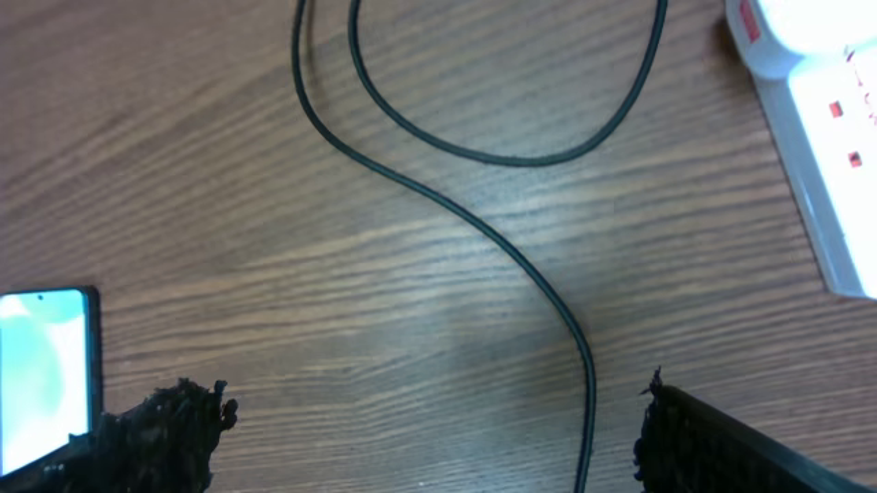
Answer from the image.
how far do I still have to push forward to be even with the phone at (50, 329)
16.4 cm.
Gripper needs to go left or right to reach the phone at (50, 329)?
Left.
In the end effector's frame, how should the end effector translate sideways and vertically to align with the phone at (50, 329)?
Left 25.1 cm and down 9.8 cm.
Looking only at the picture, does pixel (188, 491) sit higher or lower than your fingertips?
Lower.
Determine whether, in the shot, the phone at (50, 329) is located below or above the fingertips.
Above.
